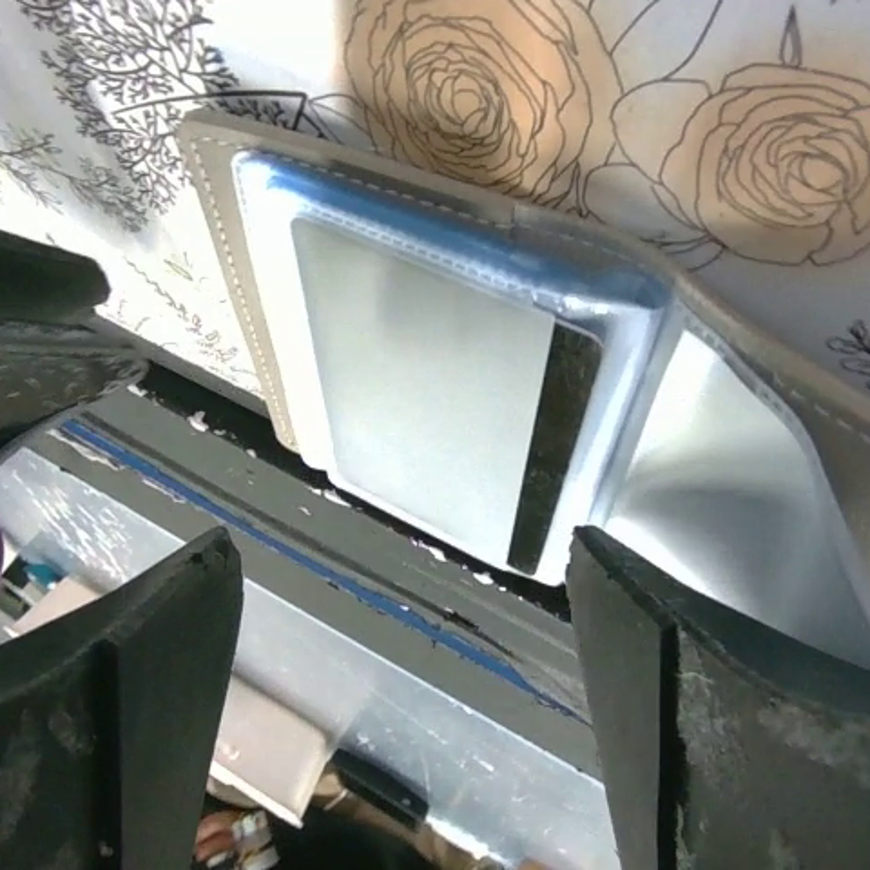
Check whether the taupe wallet seen at column 521, row 385 lies right of the TCP. (Y/N) Y.
